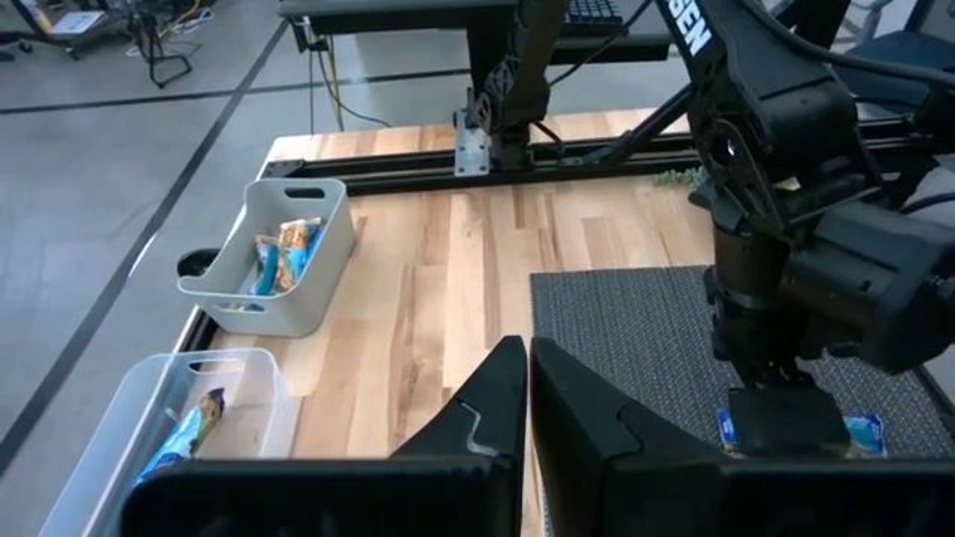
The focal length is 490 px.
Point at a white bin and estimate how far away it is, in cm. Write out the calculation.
Pixel: (284, 200)
Endpoints: (228, 330), (337, 181)
Span in pixels = √((337 − 228)² + (330 − 181)²) = 185 px
True span ≈ 22.1 cm
Distance from the camera = focal length × true span ÷ span in pixels = 490 × 22.1 ÷ 185 = 58.5 cm
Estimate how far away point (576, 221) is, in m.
0.64
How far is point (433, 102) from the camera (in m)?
2.57
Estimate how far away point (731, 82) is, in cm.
26.0
